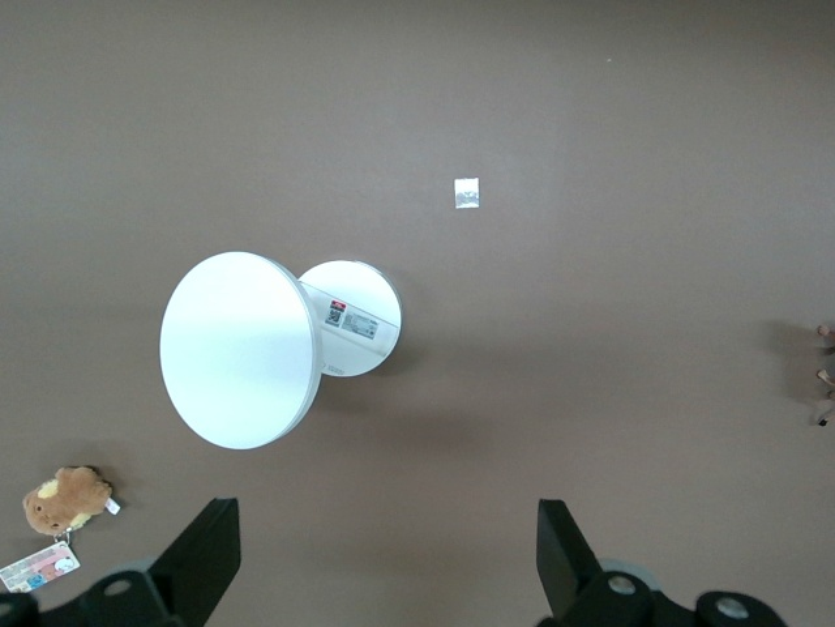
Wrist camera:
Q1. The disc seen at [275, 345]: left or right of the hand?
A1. left

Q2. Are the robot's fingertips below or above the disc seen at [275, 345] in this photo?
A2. below

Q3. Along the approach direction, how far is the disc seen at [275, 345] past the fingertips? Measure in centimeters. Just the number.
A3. 12.7

